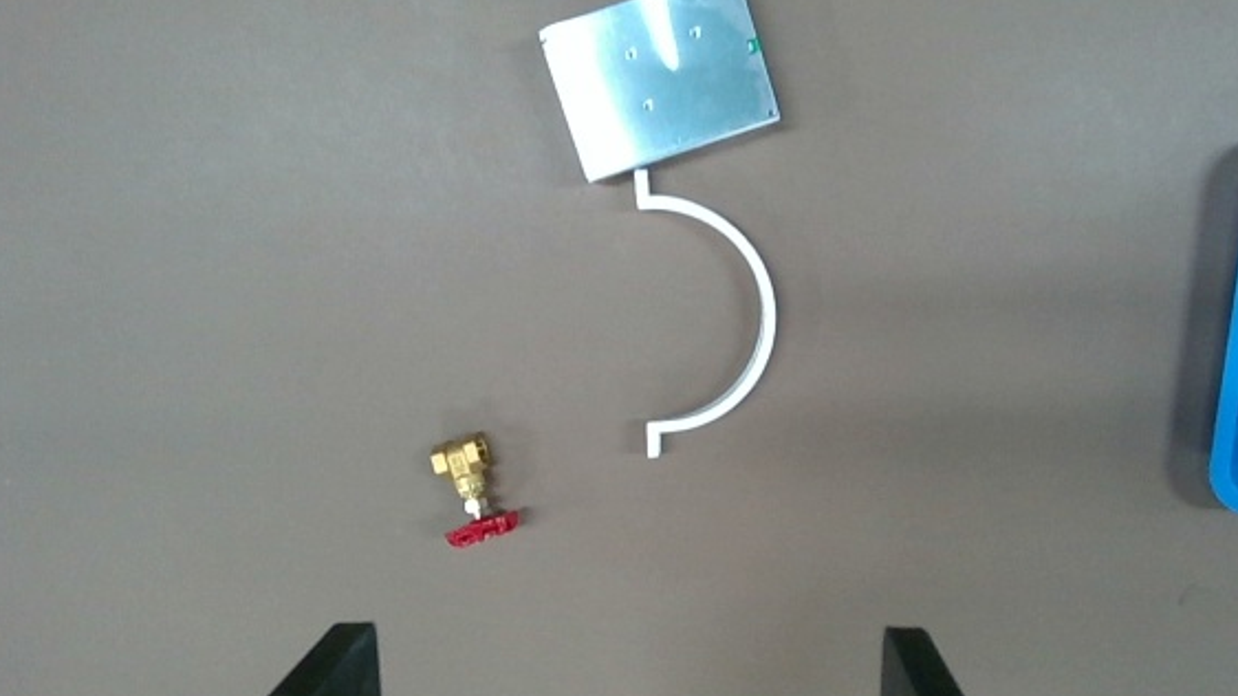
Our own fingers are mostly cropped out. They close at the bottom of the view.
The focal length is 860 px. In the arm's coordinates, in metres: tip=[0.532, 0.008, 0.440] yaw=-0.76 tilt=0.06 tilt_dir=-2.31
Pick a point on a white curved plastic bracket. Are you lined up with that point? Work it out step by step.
White curved plastic bracket: at (655, 203)
Going straight down, the gripper lands at: (668, 347)
Error right in the image ≈ -0.006 m
Error up in the image ≈ 0.101 m
Image right, in the arm's axes = (cos(yaw), sin(yaw)) = (cos(-0.76), sin(-0.76)) = (0.725, -0.689)
Image up, in the arm's axes = (-sin(yaw), cos(yaw)) = (0.689, 0.725)
Move = error right · image right + error up · image up = -0.006 · (0.725, -0.689) + 0.101 · (0.689, 0.725) = (0.065, 0.077) m
New position = tip + move = (0.532, 0.008) + (0.065, 0.077) = (0.597, 0.085) m
Distance to move = √(0.065² + 0.077²) = 0.101 m
Lined up (within 0.02 m)? 0.101 ≥ 0.02, so no
